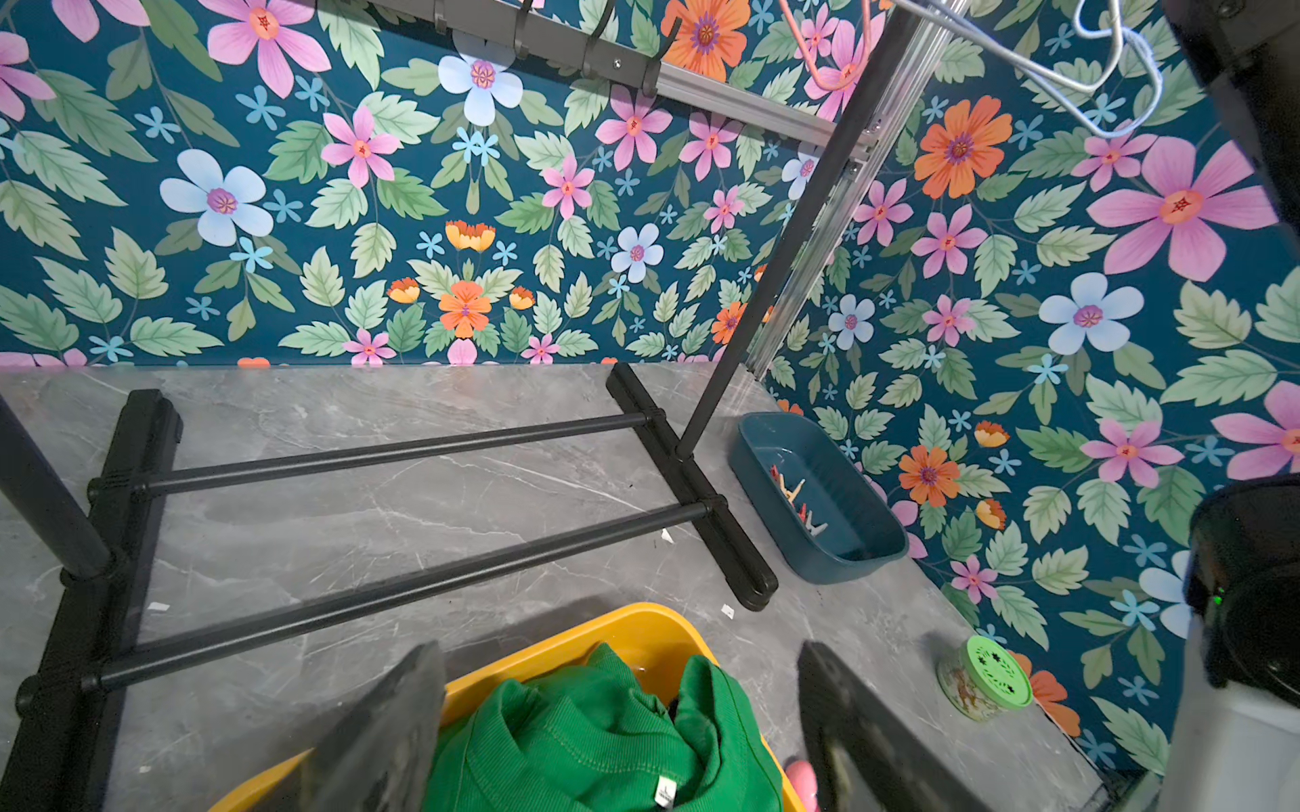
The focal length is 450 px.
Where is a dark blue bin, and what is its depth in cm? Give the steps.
Pixel: (864, 539)
Edges: (751, 414), (866, 574)
Span in pixels = √((866 - 751)² + (574 - 414)²) = 197 px
Physical span ≈ 26.2 cm
Depth = focal length × physical span / span in pixels = 450 × 26.2 / 197 = 59.8 cm
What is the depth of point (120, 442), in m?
0.40
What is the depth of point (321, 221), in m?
0.51
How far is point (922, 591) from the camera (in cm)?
62.3
